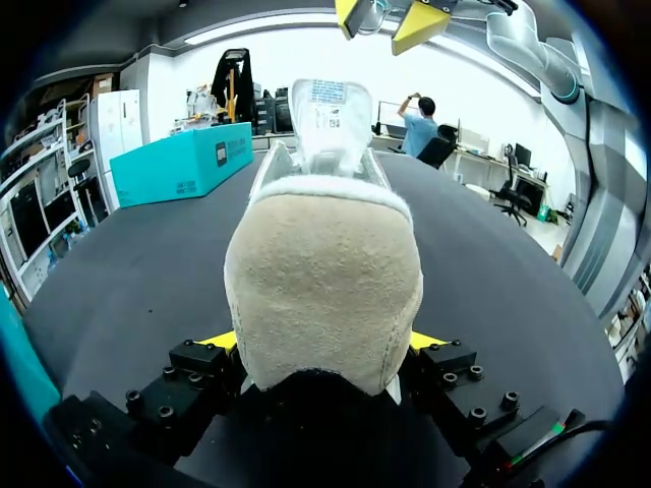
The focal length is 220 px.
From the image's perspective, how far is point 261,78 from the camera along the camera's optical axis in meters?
2.117

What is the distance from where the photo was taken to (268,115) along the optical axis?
2.227m

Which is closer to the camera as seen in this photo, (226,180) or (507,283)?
(507,283)

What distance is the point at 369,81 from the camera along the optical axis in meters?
2.273

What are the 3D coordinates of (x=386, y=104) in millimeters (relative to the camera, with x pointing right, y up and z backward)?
(877, 2052, -2444)

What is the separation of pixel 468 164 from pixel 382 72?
2023 millimetres

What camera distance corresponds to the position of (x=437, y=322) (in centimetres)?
14.6

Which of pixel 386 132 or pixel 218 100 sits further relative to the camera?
pixel 386 132

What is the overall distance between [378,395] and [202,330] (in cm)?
13.4

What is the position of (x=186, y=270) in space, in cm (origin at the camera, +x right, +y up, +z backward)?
(-14.4, -2.3, -19.2)

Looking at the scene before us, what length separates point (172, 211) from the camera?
12.75 inches

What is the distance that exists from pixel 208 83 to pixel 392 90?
2.752m

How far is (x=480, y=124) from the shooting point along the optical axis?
97.65 inches

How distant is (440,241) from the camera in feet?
0.813

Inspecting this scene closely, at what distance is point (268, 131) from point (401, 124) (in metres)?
1.868

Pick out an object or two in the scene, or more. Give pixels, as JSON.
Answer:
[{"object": "tongue", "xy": [328, 118]}]

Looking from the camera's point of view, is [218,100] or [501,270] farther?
[218,100]

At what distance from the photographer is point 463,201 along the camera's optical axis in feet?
1.282
